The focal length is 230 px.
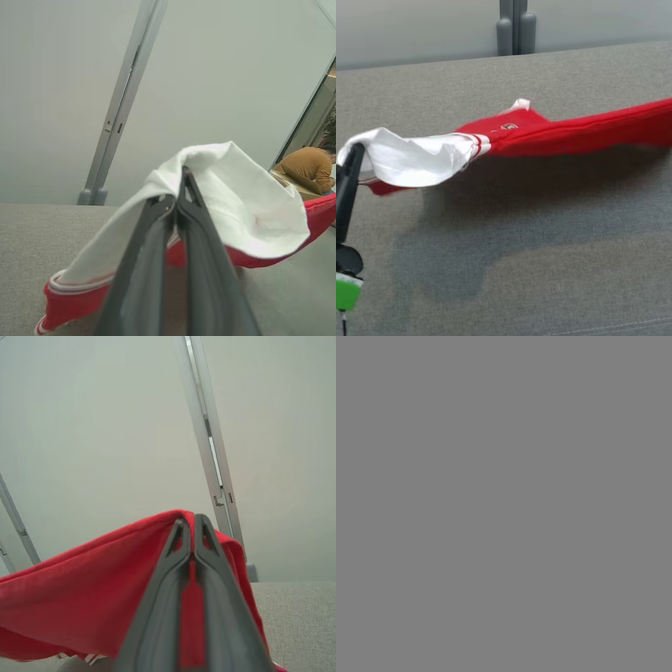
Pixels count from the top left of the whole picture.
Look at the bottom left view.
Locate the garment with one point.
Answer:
(73, 598)

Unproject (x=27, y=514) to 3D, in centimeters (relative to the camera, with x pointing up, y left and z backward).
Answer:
(-3.7, 52.3, -89.5)

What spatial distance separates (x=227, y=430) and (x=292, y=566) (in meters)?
0.42

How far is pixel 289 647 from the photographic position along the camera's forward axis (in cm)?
30.3

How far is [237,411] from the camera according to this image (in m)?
0.54

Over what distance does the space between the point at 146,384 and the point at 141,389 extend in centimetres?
1.9

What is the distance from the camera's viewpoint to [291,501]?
1.860 feet

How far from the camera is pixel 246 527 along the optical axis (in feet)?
2.08

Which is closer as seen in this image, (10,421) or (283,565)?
(283,565)

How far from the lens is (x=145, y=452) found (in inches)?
25.42

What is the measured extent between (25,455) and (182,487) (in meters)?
0.55

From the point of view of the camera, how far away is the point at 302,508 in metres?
0.56

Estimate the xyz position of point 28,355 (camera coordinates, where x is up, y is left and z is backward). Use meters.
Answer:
(0.427, 0.398, -0.668)

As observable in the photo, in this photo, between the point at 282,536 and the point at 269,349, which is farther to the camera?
the point at 282,536

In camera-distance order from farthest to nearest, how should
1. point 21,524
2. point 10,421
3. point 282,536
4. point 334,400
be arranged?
point 21,524, point 10,421, point 282,536, point 334,400

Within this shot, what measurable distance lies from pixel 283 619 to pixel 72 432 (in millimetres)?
708

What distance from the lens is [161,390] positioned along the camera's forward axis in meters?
0.57

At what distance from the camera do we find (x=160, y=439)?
2.027 ft
